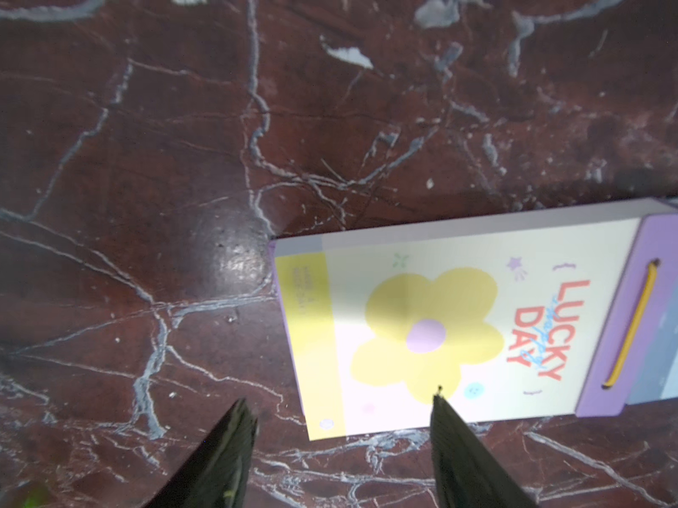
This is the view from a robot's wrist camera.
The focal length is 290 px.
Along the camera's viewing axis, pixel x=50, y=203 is 10.2cm out.
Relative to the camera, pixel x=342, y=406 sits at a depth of 12.8cm.
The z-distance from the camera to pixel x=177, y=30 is 8.4cm.
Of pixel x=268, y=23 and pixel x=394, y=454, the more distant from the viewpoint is pixel x=394, y=454.
